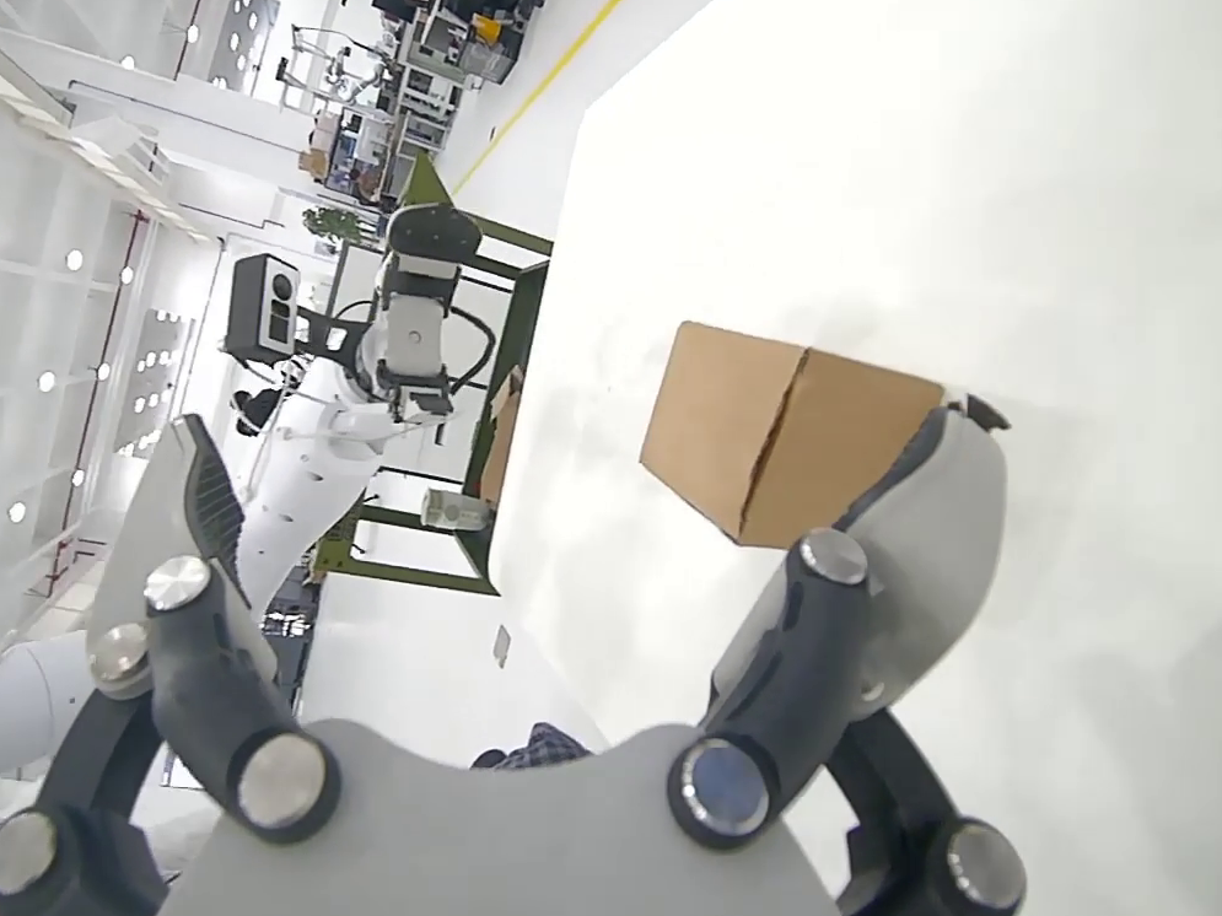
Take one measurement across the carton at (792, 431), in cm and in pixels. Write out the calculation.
Actual size ≈ 8.0 cm
Edge pixels: (761, 548), (814, 349)
Size in the image = √((814 - 761)² + (548 - 349)²) = 206 px
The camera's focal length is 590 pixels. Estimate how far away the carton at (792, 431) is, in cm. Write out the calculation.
Distance = focal length · actual size / size in the image = 590 · 8.0 / 206 = 22.9 cm
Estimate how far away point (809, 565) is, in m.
0.075
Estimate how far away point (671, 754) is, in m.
0.060
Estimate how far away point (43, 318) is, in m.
4.984
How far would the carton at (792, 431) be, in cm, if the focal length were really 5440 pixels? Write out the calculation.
Distance = focal length · actual size / size in the image = 5440 · 8.0 / 206 = 211.3 cm
